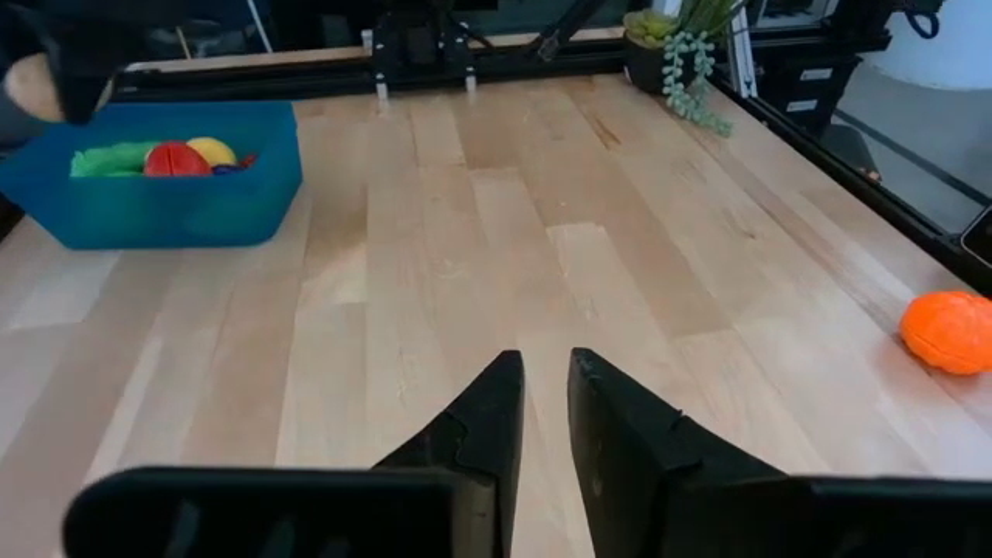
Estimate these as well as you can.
**Question:** Is the orange ribbed toy pumpkin @ (946, 326) close enough for the gripper's fingertips, given they can travel 30 inches at most? Return a boolean.
**Answer:** True

**Question:** The blue tupperware @ (197, 211) remains still. In the picture, must the orange ribbed toy pumpkin @ (946, 326) travel down or up to get to it?
**Answer:** Up.

**Question:** In comparison with the orange ribbed toy pumpkin @ (946, 326), is the blue tupperware @ (197, 211) positioned left or right in the photo?
**Answer:** Left.

**Question:** Advancing 20 inches: do the gripper fingertips stop short of the blue tupperware @ (197, 211)? Return a boolean.
**Answer:** False

